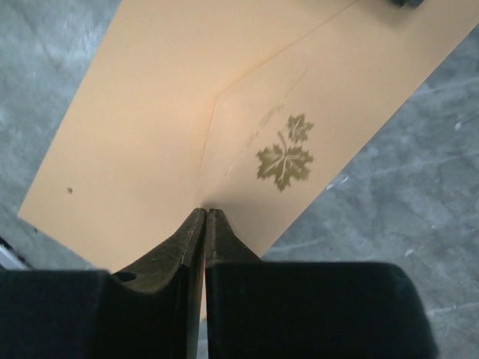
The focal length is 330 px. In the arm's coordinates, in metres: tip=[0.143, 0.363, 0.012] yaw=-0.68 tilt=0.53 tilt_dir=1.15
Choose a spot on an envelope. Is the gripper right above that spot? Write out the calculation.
Envelope: at (244, 87)
Spot straight below the gripper: (209, 211)
Offset right in the image ≈ 0.015 m
Offset up in the image ≈ 0.057 m
Image right, in the arm's axes = (cos(yaw), sin(yaw)) = (cos(-0.68), sin(-0.68)) = (0.778, -0.629)
Image up, in the arm's axes = (-sin(yaw), cos(yaw)) = (0.629, 0.778)
Move = offset right · image right + offset up · image up = 0.015 · (0.778, -0.629) + 0.057 · (0.629, 0.778) = (0.048, 0.035) m
Goal = tip + move = (0.143, 0.363) + (0.048, 0.035) = (0.191, 0.398) m
Distance to move = √(0.048² + 0.035²) = 0.059 m
Lined up (within 0.02 m)? 0.059 ≥ 0.02, so no
